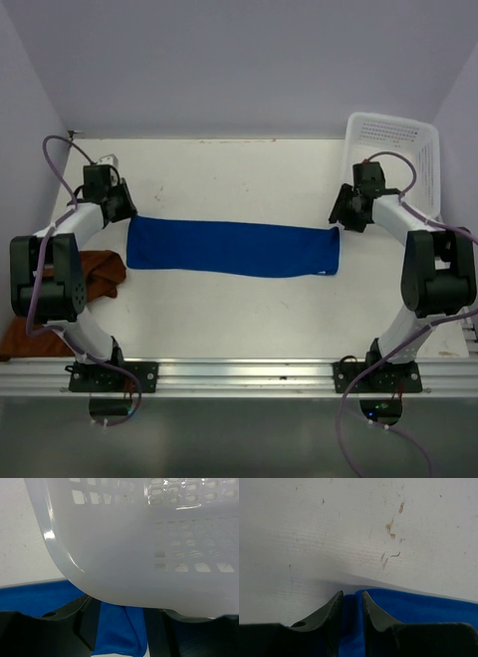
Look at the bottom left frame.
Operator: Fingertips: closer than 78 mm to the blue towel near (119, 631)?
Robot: no
